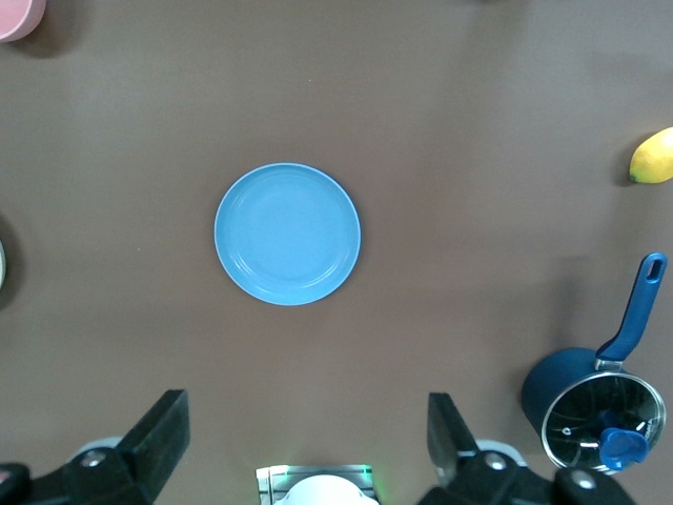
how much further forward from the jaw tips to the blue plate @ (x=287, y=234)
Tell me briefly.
413 mm ahead.
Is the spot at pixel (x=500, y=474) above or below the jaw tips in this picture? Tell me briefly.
The spot at pixel (x=500, y=474) appears below the jaw tips in the picture.
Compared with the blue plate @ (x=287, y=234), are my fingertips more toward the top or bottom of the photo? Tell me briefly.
The fingertips are nearer the bottom of the photo than the blue plate @ (x=287, y=234).
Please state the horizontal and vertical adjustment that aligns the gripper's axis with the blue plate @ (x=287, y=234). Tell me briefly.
Roughly 57 mm to the left and 40 mm up.
